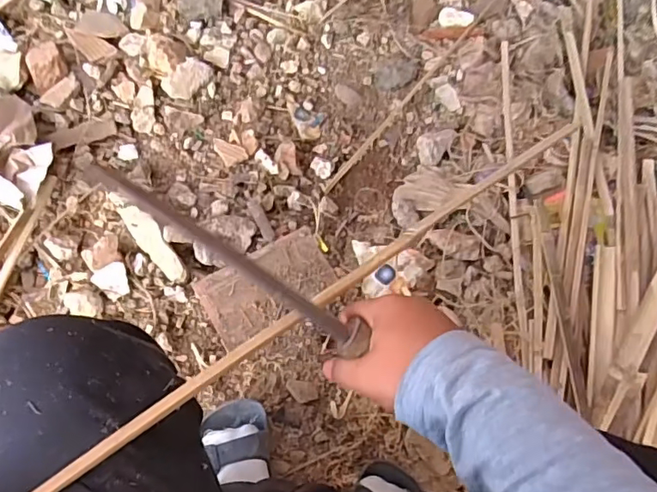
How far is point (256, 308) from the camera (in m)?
0.784
